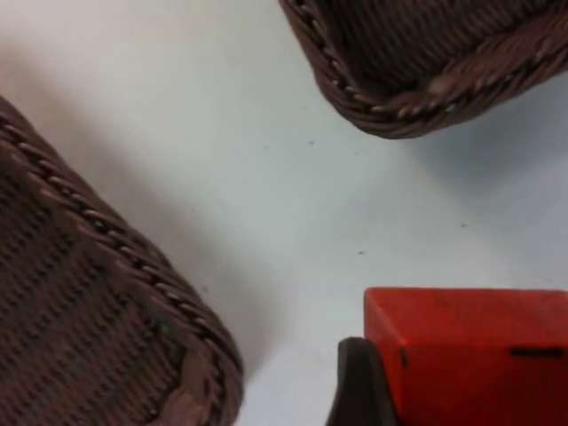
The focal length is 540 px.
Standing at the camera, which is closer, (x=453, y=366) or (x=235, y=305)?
(x=453, y=366)

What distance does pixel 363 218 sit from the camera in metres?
0.30

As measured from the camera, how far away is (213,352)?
0.23 metres

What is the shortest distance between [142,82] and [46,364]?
0.17 meters

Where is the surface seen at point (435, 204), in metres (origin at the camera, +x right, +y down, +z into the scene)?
(0.085, -0.013, 0.302)

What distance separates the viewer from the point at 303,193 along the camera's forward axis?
0.31m

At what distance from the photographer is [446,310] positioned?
0.374 feet

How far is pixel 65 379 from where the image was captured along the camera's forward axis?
11.37 inches

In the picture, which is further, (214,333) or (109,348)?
(109,348)

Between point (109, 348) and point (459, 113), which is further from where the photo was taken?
point (109, 348)

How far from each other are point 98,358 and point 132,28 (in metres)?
0.19

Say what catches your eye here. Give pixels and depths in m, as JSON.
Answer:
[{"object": "red cube", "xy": [469, 351], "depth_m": 0.090}]

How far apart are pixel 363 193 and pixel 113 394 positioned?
0.17 m

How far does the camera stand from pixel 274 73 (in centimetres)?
31.5

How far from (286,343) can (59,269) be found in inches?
5.15

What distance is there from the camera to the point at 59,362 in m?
0.29

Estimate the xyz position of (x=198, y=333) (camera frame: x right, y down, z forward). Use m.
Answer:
(-0.037, 0.046, 0.237)

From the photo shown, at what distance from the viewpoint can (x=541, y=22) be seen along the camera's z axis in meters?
0.29
